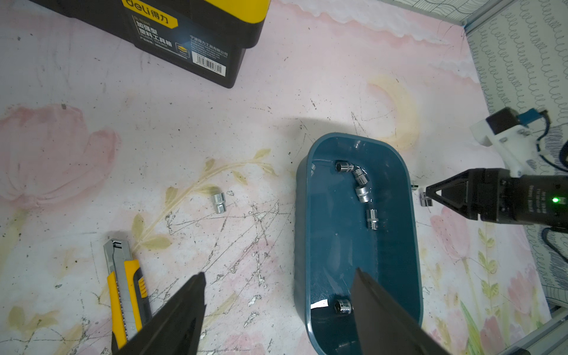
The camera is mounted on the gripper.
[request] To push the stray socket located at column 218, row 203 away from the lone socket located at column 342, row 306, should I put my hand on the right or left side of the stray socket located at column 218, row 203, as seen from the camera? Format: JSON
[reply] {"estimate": "right"}
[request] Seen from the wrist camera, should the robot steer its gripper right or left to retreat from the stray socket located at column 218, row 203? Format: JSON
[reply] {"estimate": "right"}
